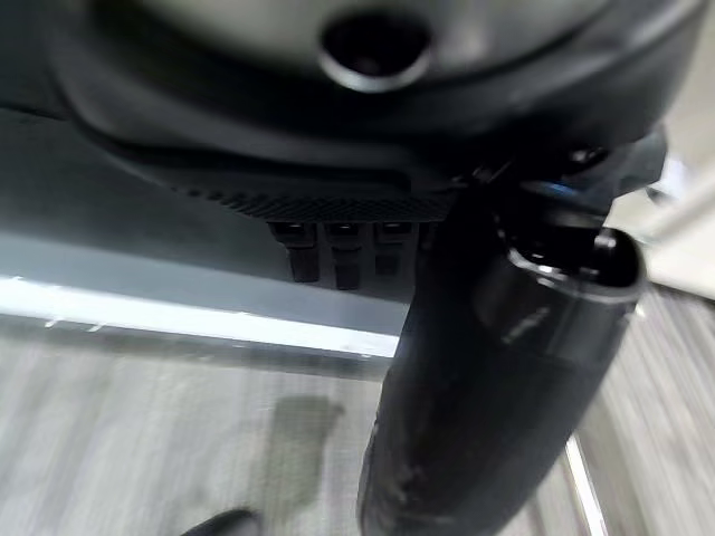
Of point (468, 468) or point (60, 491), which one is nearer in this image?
point (468, 468)

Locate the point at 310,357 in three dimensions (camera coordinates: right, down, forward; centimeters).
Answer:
(-13.0, 15.7, 69.8)

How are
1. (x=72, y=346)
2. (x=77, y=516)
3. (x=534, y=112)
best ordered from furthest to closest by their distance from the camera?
(x=72, y=346)
(x=77, y=516)
(x=534, y=112)

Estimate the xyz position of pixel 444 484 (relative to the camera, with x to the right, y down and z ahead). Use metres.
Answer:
(0.015, 0.043, 0.073)

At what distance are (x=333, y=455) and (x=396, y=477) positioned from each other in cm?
61.1

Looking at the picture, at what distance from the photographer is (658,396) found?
0.900 meters

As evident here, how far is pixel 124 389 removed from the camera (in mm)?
565

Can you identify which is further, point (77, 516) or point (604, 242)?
point (77, 516)

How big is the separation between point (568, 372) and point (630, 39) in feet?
0.160

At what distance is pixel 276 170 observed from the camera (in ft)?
0.202

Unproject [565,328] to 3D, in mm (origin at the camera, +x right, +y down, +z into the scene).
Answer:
(32, 8, 56)

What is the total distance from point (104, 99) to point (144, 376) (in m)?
0.663

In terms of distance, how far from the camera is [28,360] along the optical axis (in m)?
0.540

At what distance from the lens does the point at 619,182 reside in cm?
6.1

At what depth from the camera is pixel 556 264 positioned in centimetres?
6.0

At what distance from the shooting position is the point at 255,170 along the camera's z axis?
62mm

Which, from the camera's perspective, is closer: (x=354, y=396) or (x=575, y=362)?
(x=575, y=362)

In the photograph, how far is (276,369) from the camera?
0.664 meters

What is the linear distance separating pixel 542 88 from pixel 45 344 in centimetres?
76.9

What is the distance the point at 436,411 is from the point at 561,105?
0.191ft

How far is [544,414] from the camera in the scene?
6.3 centimetres

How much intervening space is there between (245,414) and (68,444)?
247 mm

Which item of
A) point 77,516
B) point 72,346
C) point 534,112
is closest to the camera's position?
point 534,112
